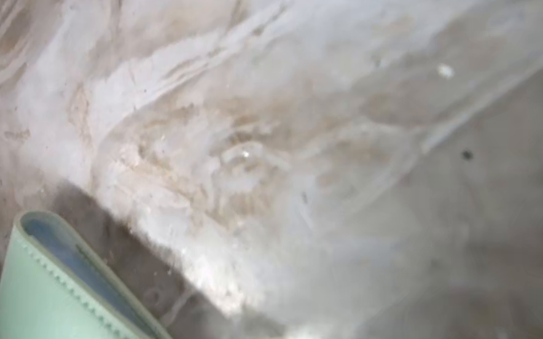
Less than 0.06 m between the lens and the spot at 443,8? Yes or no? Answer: No
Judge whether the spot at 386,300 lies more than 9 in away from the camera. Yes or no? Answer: No
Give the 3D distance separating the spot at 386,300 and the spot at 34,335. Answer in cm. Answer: ~9.4 cm
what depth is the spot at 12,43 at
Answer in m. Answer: ~0.140 m
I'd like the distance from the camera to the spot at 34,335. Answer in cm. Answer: ~10.6 cm
